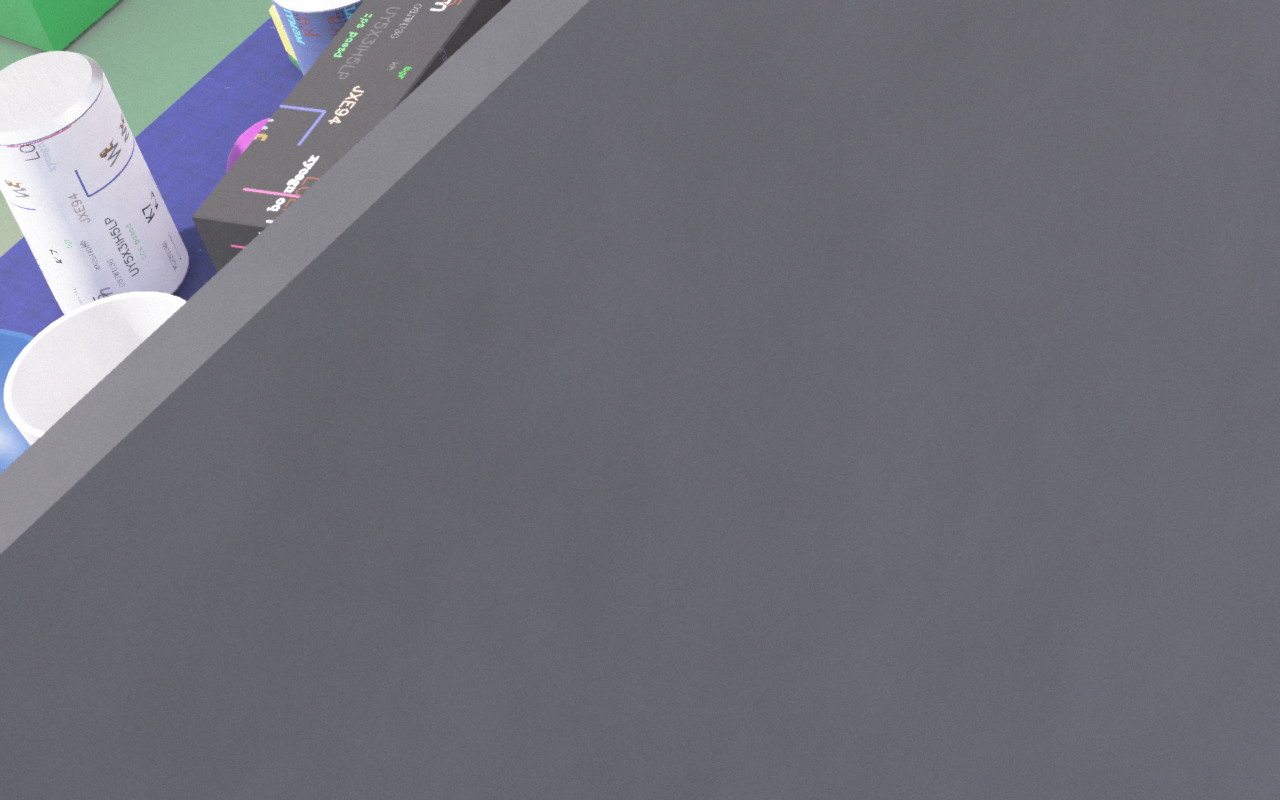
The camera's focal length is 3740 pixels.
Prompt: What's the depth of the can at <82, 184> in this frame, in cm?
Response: 172

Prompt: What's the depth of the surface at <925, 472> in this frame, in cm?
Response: 107

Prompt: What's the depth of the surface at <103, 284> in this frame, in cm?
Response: 175

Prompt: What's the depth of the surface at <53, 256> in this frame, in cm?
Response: 175

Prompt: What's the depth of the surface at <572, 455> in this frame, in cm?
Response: 95

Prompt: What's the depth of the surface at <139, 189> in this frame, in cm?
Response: 174

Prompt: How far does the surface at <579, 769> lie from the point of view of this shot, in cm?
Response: 99

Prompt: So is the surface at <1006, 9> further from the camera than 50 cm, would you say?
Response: yes

